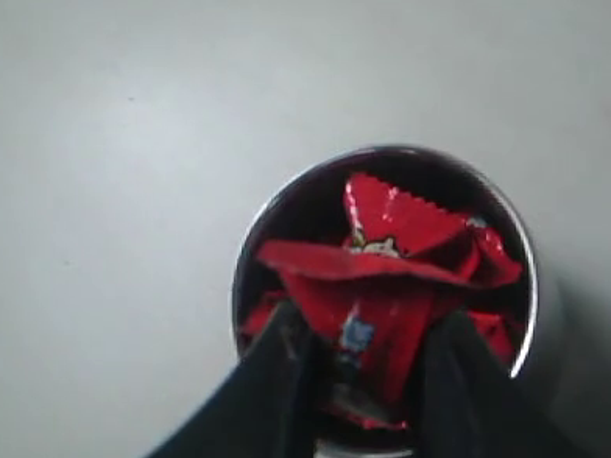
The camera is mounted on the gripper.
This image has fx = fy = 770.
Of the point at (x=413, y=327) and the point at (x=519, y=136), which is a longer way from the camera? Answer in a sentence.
It's the point at (x=519, y=136).
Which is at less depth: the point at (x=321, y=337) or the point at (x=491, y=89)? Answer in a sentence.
The point at (x=321, y=337) is the nearer one.
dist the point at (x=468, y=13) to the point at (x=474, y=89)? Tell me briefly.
approx 1.2 inches
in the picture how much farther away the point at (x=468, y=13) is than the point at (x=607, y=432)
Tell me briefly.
1.9 inches, approximately.
